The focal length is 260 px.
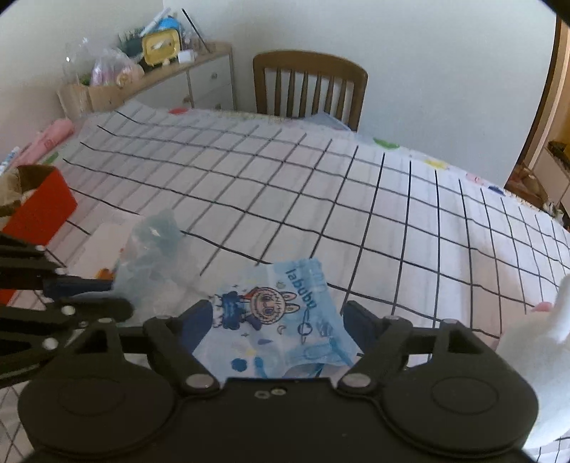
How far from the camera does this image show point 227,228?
0.243 meters

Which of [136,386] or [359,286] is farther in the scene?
[359,286]

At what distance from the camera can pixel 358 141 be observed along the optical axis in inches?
13.76

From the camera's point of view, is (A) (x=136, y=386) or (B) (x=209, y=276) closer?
(A) (x=136, y=386)

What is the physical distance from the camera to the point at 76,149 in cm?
36.9

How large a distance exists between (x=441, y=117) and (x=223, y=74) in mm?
870

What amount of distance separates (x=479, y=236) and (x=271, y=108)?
96.8cm

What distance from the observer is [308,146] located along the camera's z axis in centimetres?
33.5

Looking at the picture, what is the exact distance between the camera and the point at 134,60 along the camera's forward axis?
0.624 m

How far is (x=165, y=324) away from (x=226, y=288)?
0.113 m

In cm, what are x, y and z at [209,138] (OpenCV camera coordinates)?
(-10.2, -15.3, 35.7)

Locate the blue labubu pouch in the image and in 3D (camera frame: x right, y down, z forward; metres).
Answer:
(278, 321), at (-0.001, 0.053, 0.176)

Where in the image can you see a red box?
(39, 210)

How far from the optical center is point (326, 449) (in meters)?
0.037

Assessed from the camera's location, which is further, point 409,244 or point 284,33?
point 284,33

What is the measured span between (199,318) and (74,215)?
0.916 ft

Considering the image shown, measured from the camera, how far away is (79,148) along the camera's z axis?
368 millimetres

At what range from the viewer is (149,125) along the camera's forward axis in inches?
15.96

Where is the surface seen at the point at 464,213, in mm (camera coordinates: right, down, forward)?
(219, -35, 257)
